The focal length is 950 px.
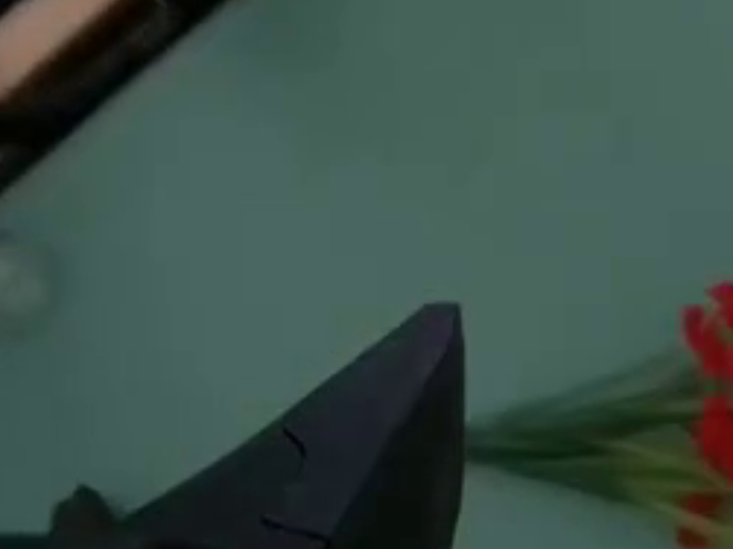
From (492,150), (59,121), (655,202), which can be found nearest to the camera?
(655,202)

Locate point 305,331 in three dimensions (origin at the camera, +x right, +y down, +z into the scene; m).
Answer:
(-0.030, 0.030, 0.531)

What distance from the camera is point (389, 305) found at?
510 millimetres

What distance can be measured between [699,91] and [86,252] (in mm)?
396

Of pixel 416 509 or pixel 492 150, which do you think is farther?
pixel 492 150

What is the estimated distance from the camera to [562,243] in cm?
47.2

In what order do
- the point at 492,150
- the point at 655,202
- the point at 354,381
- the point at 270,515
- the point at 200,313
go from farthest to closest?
the point at 200,313
the point at 492,150
the point at 655,202
the point at 354,381
the point at 270,515

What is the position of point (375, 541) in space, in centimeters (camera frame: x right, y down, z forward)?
(0.1, 1.9, 7.0)

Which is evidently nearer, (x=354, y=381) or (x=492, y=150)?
(x=354, y=381)

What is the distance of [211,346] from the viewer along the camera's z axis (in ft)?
1.838

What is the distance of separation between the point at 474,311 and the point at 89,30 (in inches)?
15.69

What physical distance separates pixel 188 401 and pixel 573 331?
0.223 metres

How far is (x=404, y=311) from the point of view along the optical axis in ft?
1.653

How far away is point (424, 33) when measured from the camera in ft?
1.884

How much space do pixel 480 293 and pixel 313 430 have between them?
0.414 meters

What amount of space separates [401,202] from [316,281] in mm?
64

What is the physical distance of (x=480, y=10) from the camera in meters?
0.561

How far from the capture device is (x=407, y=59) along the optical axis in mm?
574

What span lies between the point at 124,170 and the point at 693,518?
1.424ft

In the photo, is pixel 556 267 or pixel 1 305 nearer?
pixel 556 267

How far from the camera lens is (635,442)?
0.399m

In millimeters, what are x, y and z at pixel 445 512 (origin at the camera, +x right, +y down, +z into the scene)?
(8, 23, 95)

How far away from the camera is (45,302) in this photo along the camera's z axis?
0.638 meters
